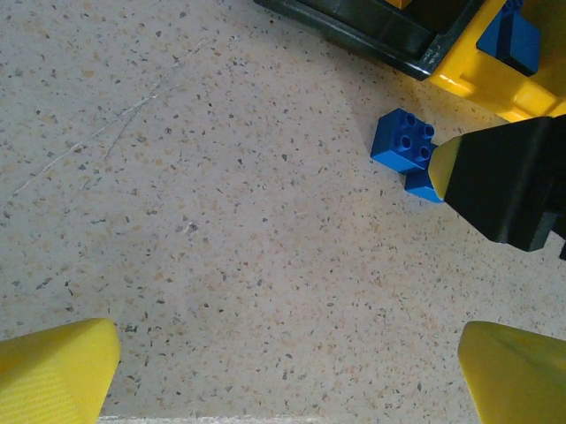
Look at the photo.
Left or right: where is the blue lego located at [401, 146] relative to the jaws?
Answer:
right
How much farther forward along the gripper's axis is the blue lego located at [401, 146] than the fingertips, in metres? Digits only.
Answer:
0.142
